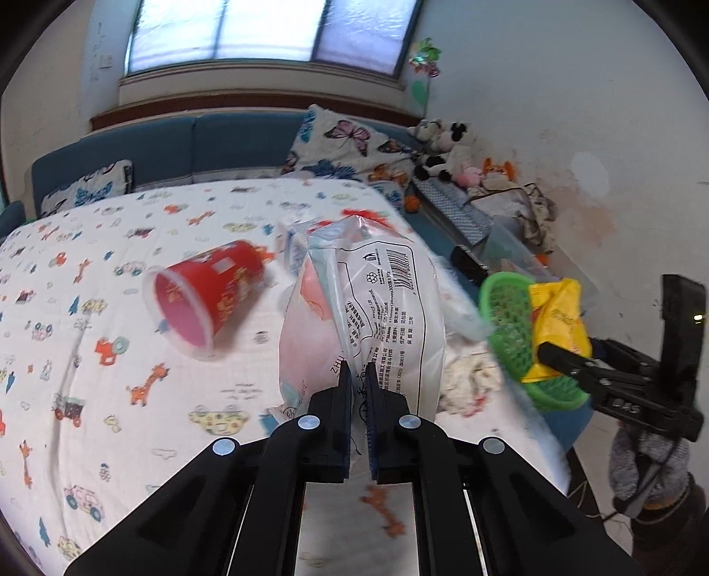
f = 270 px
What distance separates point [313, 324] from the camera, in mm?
That's 130 millimeters.
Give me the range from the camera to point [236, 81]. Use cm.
It's 120.8 centimeters away.
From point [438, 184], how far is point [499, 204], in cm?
Just about 34.2 centimeters.
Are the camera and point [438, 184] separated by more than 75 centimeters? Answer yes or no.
Yes
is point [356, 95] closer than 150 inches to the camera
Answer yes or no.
Yes
